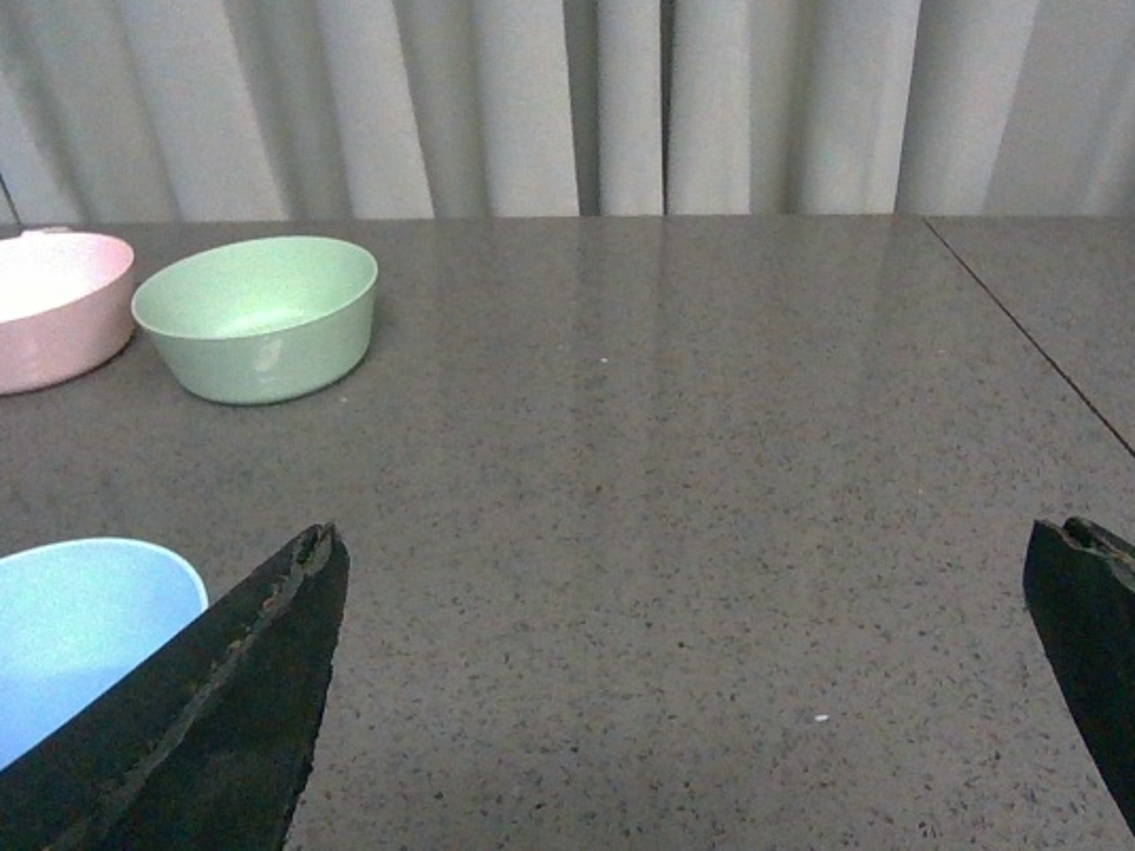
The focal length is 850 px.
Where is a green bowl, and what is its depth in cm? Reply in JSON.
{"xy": [234, 304], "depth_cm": 47.8}
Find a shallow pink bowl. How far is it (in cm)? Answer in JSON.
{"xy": [15, 325], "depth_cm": 40.0}
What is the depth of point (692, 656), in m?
0.28
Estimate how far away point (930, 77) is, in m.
0.61
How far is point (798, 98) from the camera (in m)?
0.63
